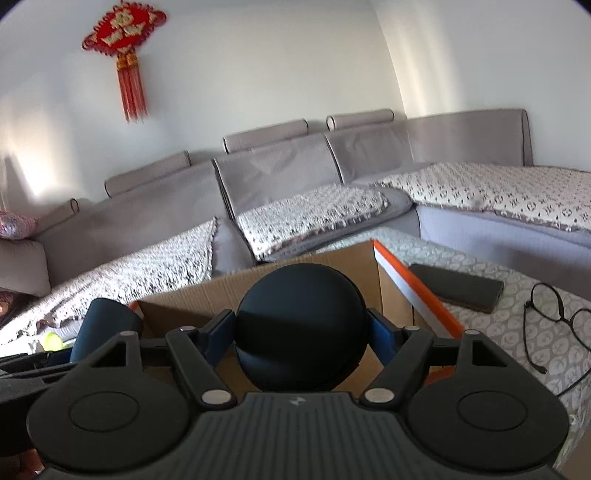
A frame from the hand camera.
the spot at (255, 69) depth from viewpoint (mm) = 1241
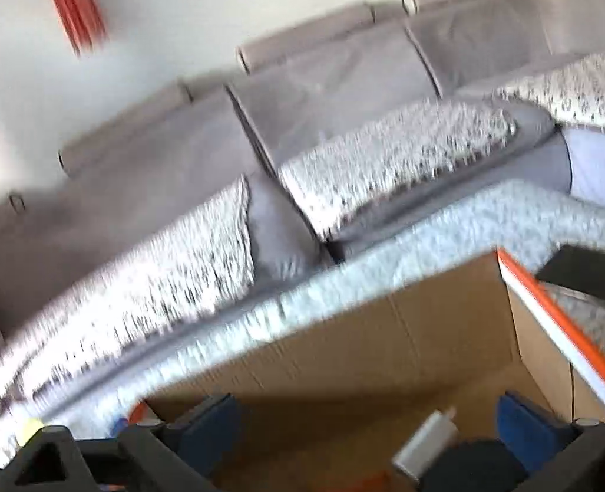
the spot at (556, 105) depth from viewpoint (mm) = 846
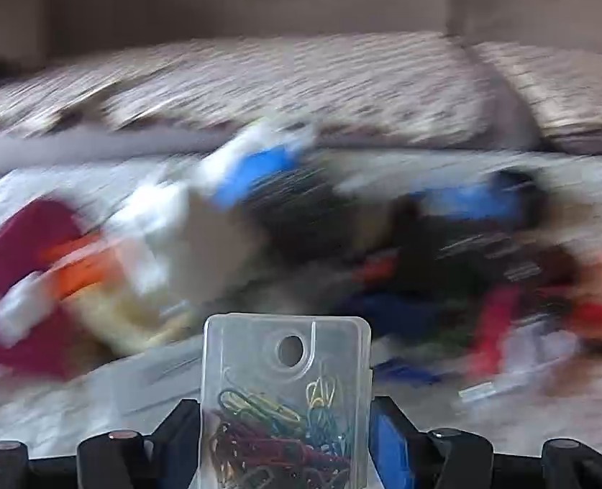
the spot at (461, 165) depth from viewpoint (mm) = 482
